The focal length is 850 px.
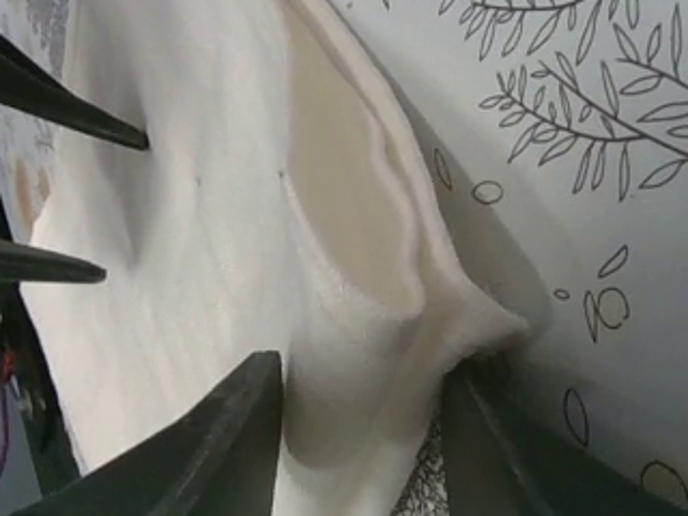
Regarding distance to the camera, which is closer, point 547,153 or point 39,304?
point 547,153

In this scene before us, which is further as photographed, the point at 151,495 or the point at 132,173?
the point at 132,173

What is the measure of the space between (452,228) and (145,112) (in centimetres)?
14.7

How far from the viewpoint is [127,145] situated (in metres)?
0.27

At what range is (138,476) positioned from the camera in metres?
0.09

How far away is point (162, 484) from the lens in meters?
0.09

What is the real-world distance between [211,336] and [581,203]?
14.2 centimetres

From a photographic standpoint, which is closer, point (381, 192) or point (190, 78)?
point (381, 192)

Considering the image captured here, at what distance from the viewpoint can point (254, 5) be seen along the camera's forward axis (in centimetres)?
19.1

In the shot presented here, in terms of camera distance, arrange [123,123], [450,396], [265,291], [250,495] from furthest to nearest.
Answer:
[123,123] → [265,291] → [450,396] → [250,495]

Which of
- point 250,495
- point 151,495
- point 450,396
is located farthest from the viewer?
point 450,396

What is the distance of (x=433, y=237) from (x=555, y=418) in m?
0.04

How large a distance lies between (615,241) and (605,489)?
0.04 m

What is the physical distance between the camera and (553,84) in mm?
124

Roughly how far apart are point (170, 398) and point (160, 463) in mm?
190

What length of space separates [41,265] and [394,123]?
0.15 metres

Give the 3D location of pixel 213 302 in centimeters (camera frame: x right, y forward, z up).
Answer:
(-3.6, 23.8, -1.2)

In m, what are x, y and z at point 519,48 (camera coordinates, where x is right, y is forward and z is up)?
(0.027, 0.129, 0.032)

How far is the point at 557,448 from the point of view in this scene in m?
0.10

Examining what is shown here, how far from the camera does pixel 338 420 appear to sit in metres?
0.17

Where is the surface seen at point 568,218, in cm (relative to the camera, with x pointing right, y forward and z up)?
(3.3, 12.5, 0.6)

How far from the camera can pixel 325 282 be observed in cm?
15.3

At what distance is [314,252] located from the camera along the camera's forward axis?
0.510 feet
